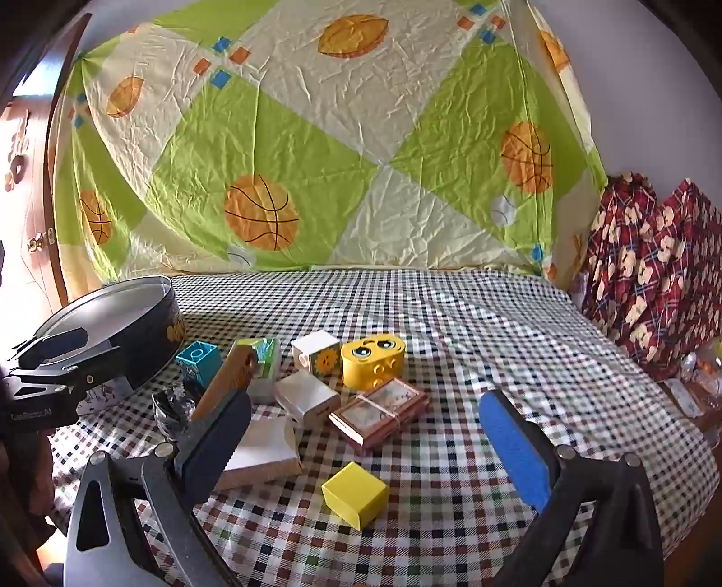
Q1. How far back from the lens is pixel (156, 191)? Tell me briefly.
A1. Depth: 44.6 centimetres.

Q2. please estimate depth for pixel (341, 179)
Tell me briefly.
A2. It's roughly 47.0 centimetres from the lens.

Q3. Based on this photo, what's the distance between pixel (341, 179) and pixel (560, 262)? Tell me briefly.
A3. roughly 51.2 centimetres

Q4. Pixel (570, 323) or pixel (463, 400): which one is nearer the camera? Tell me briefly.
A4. Closer: pixel (463, 400)

